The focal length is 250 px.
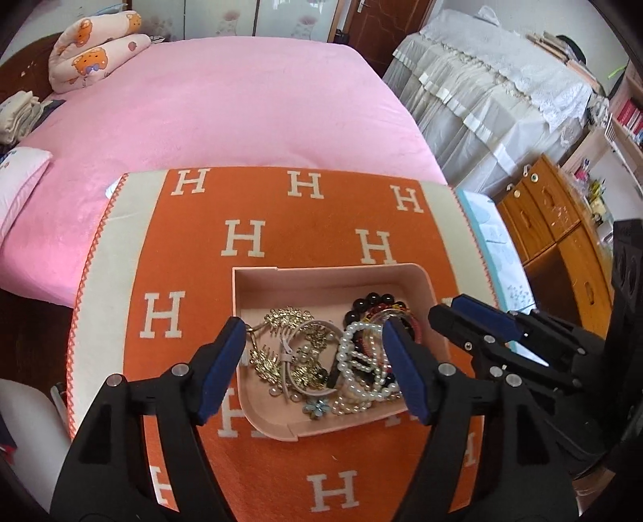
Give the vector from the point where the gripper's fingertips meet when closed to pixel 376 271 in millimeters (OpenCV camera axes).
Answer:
(56, -18, 89)

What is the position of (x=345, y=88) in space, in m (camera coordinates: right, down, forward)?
(0.120, -0.649, 0.816)

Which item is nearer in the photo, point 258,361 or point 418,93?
point 258,361

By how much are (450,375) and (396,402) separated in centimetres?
15.5

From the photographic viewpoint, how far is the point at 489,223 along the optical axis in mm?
370

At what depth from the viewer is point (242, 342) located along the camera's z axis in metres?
0.110

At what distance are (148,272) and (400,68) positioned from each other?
7.528 ft

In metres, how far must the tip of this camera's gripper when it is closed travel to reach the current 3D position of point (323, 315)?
0.100

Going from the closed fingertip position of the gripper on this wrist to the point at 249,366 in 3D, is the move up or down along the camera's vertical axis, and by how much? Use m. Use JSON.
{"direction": "down", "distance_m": 0.061}

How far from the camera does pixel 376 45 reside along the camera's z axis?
227.5 centimetres

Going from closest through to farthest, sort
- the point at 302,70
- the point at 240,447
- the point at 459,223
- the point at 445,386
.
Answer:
1. the point at 445,386
2. the point at 240,447
3. the point at 459,223
4. the point at 302,70

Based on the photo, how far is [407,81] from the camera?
1508 mm

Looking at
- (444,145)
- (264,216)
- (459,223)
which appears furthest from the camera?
(444,145)

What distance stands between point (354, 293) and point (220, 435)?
183 millimetres

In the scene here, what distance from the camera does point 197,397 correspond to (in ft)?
0.212

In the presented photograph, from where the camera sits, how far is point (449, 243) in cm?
31.5

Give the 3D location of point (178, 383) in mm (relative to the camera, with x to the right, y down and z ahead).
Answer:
(-46, 44, 66)

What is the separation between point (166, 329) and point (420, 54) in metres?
2.168

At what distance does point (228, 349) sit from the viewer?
0.308ft

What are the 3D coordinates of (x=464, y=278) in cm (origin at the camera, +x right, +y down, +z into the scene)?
(20.0, 3.4, 28.9)

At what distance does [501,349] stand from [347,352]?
0.120 metres

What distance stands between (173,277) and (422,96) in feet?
5.807

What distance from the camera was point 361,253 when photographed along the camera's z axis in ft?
0.904

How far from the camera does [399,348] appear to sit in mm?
95

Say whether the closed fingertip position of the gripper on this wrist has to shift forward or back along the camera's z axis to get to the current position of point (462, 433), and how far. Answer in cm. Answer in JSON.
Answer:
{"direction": "back", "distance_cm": 8.5}

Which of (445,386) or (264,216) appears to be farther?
(264,216)

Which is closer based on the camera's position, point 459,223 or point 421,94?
point 459,223
